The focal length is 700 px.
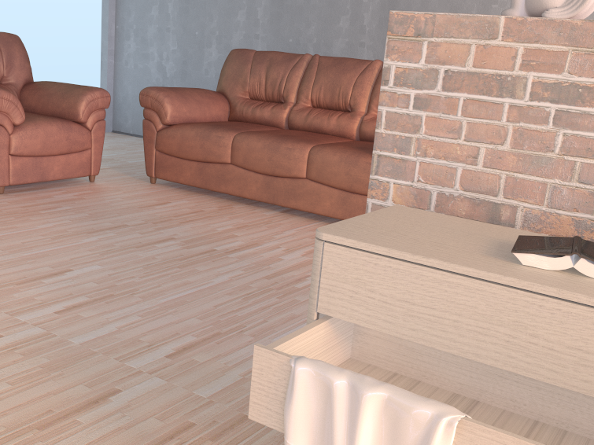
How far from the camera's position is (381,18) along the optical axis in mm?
5581

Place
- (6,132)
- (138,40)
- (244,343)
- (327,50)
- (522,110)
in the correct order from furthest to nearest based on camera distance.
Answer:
1. (138,40)
2. (327,50)
3. (6,132)
4. (244,343)
5. (522,110)

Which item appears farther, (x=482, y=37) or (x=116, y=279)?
(x=116, y=279)

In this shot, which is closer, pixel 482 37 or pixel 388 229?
pixel 388 229

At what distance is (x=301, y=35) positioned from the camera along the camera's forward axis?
5988 mm

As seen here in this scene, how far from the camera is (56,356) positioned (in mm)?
2075

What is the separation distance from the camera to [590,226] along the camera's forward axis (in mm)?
1503

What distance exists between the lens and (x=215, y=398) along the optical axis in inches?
75.4

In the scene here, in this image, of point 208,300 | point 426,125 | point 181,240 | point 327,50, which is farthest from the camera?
point 327,50

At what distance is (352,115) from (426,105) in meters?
2.98

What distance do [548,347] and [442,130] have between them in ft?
2.20

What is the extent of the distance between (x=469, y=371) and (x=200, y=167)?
338cm

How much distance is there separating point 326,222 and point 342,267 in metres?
2.83

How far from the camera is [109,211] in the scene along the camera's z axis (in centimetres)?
392

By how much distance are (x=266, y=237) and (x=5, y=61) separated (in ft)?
7.59

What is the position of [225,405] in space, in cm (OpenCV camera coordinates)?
(-19, 50, 188)

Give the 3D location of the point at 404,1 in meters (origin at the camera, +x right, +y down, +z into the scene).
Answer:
(0.83, -1.71, 5.46)

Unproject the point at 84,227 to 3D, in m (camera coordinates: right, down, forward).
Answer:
(-1.08, 0.03, 3.54)

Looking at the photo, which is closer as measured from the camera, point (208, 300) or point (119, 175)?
point (208, 300)

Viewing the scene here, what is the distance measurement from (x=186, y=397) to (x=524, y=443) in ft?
3.76

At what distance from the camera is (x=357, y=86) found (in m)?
4.64

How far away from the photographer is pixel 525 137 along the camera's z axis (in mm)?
1550

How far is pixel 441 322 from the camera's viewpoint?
48.2 inches
